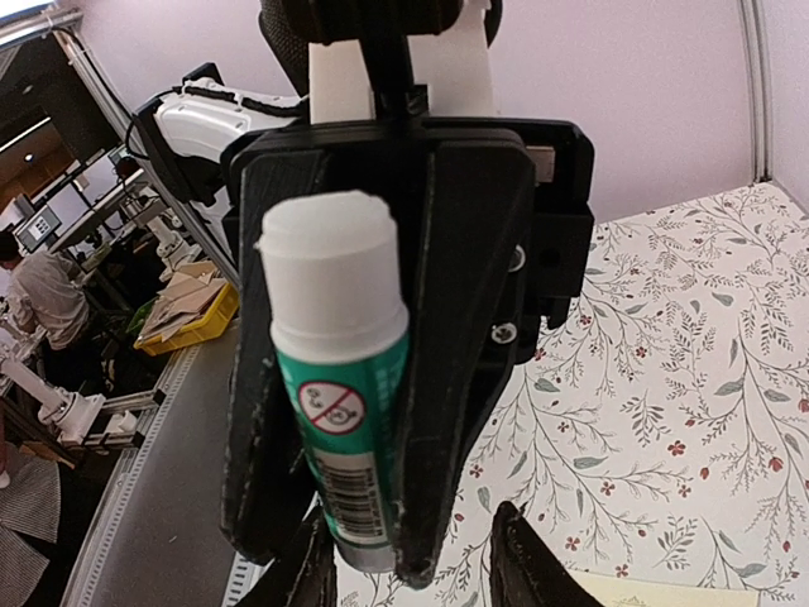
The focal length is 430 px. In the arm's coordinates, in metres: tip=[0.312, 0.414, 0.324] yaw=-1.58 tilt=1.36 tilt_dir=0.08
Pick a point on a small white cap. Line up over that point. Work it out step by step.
Small white cap: pixel (326, 245)
Where the gripper would land: (411, 521)
Error right in the image ≈ 0.020 m, ignoring height (the point only appears left of the landing spot because of the viewpoint)
Error up in the image ≈ 0.002 m
Image right, in the arm's axes = (cos(yaw), sin(yaw)) = (cos(-1.58), sin(-1.58)) = (-0.009, -1.000)
Image up, in the arm's axes = (-sin(yaw), cos(yaw)) = (1.000, -0.009)
Move = error right × image right + error up × image up = 0.020 × (-0.009, -1.000) + 0.002 × (1.000, -0.009) = (0.002, -0.020) m
New position = tip + move = (0.312, 0.414) + (0.002, -0.020) = (0.314, 0.394) m
Length of the move = √(0.002² + (-0.020)²) = 0.02010 m
Lined up to begin with (within 0.02 m)? 0.02010 ≥ 0.02, so no
